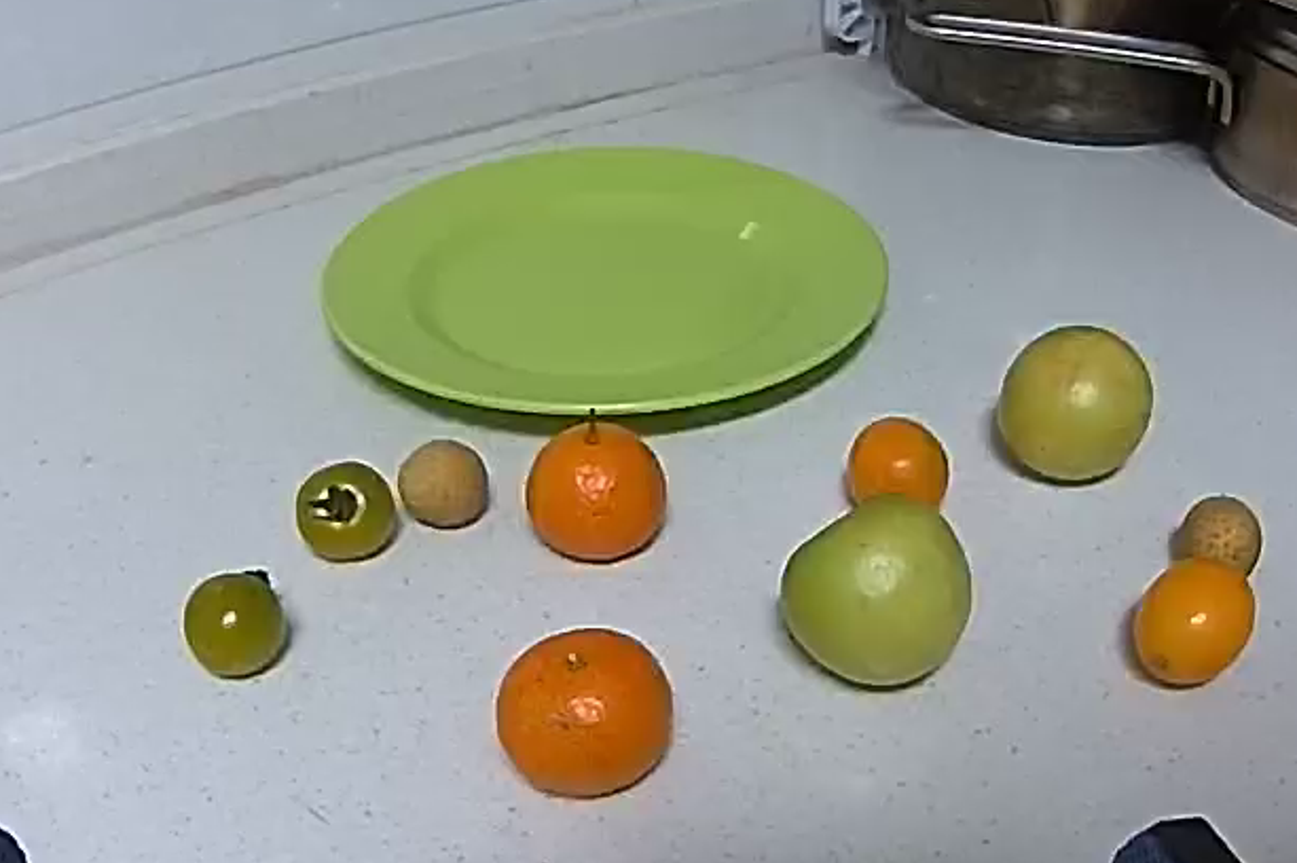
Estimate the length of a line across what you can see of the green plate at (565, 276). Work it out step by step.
Actual span ≈ 21.9 cm
Opposite edges: (324, 282), (885, 282)
Span in pixels = 885 - 324 = 561 px
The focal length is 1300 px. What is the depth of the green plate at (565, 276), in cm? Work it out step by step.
Distance = focal length · actual span / span in pixels = 1300 · 21.9 / 561 = 50.7 cm
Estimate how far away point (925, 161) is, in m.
0.627
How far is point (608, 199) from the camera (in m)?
0.577
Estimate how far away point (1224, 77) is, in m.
0.562
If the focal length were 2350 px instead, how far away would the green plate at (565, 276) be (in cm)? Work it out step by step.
Distance = focal length · actual span / span in pixels = 2350 · 21.9 / 561 = 91.7 cm
